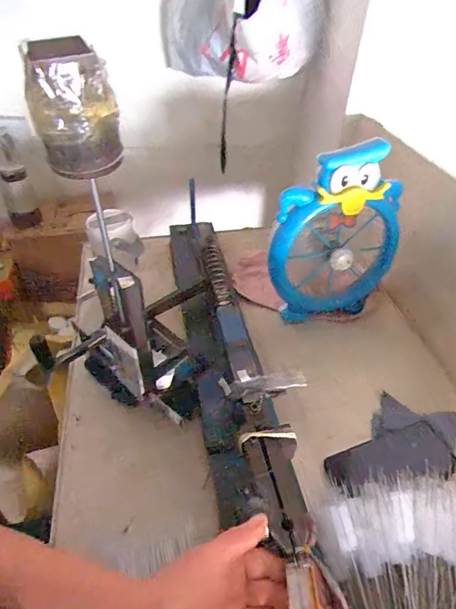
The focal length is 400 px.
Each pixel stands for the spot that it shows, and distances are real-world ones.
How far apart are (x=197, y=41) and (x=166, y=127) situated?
22.3 centimetres

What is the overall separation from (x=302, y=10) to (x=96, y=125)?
73.0 centimetres

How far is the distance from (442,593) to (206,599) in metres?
0.238

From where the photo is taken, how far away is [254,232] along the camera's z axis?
3.312ft

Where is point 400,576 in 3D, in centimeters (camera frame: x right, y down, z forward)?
(16.6, 26.2, 38.9)

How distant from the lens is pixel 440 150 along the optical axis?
1168mm

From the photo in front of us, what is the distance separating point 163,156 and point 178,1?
50.2 cm

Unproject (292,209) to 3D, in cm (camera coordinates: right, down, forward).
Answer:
(10.2, -14.9, 63.6)

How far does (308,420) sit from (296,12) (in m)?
0.776

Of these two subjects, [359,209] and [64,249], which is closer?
[359,209]

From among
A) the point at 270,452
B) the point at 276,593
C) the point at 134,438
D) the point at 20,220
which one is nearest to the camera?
the point at 276,593

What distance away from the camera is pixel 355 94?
883 mm

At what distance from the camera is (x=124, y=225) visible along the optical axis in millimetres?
716

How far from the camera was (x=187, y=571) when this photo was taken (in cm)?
29.0

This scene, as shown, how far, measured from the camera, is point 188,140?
4.265 feet

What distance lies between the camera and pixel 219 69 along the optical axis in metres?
1.003

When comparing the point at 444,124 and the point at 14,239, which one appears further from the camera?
the point at 14,239

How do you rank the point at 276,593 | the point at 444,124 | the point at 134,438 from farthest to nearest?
the point at 444,124 > the point at 134,438 > the point at 276,593

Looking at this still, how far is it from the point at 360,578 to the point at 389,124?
100.3cm

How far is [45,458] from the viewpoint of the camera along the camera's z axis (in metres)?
0.663

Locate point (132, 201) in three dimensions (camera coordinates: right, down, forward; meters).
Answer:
(-0.340, -0.365, 1.430)

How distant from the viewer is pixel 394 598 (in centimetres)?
38.8
